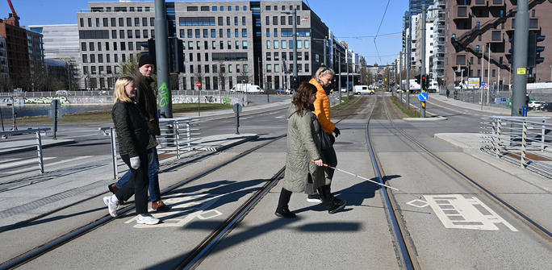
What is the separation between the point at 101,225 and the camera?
207 inches

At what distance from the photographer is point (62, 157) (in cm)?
1320

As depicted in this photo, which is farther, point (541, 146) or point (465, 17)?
point (465, 17)

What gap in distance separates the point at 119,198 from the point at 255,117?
30.3 m

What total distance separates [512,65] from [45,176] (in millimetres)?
11641

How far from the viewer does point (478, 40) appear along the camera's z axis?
251 ft

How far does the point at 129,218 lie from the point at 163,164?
4393 mm

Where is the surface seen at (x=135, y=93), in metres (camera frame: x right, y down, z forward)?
(-1.76, -0.53, 5.31)

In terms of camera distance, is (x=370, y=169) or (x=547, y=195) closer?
(x=547, y=195)

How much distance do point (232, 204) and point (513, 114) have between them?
9.11 metres

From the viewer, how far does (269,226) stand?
5074mm

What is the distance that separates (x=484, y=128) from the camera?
11.8m

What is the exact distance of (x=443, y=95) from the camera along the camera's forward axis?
7638 cm

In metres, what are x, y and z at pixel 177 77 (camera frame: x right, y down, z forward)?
(-13.72, -7.95, 58.50)

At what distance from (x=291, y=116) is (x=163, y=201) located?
2496 millimetres

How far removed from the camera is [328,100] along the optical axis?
5.75 metres

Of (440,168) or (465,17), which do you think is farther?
(465,17)

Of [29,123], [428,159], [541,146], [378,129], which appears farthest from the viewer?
[29,123]

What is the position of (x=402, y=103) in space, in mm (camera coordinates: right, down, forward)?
(14949, -3725, 49906)

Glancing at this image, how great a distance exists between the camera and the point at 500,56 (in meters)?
77.1

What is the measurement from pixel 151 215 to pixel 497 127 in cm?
870

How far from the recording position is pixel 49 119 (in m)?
37.3

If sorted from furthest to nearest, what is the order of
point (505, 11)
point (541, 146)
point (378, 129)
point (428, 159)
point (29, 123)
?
point (505, 11), point (29, 123), point (378, 129), point (428, 159), point (541, 146)
